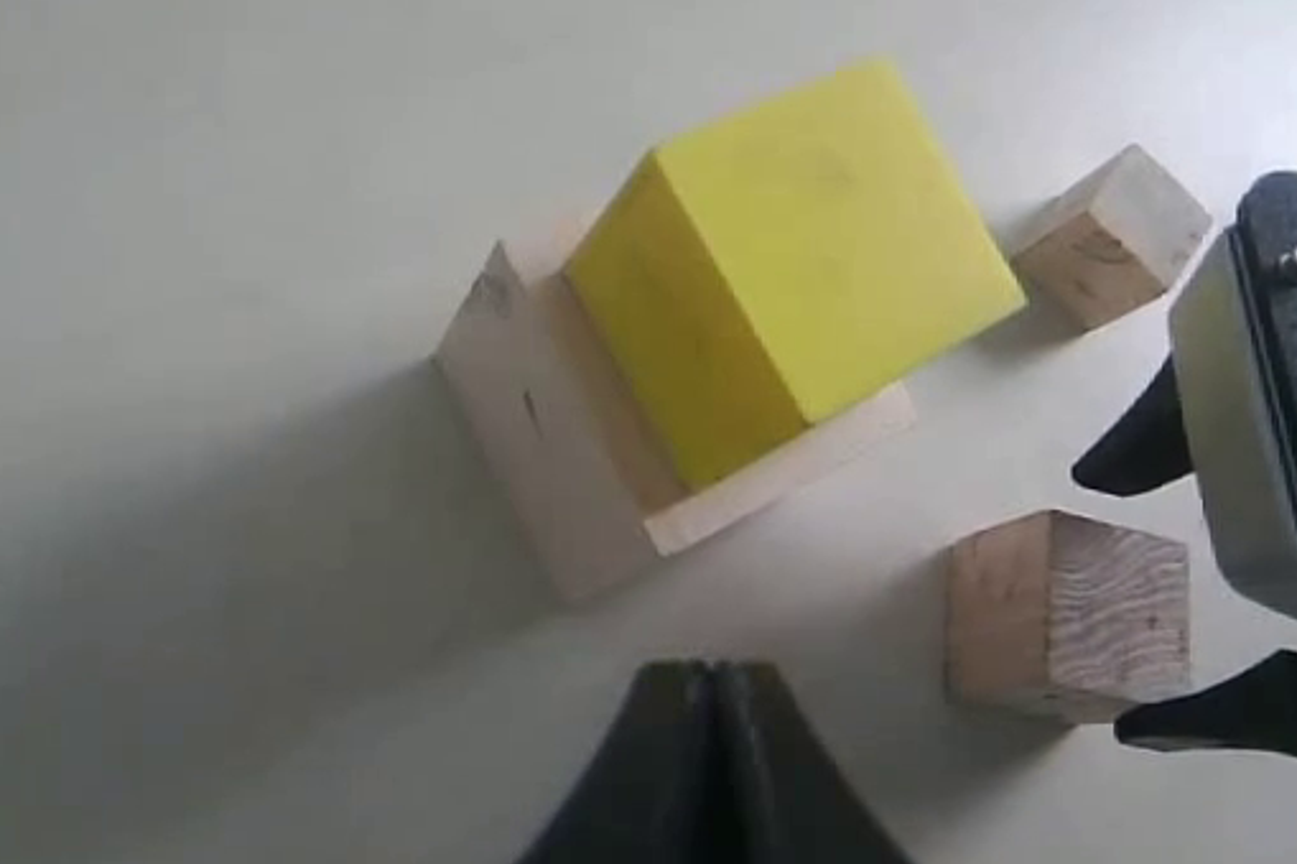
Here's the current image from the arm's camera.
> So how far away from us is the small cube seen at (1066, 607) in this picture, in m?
0.347 m.
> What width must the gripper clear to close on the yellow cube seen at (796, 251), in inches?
3.2 in.
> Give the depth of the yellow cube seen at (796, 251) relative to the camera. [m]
0.237 m.
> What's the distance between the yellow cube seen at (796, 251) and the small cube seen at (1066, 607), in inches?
6.3 in.
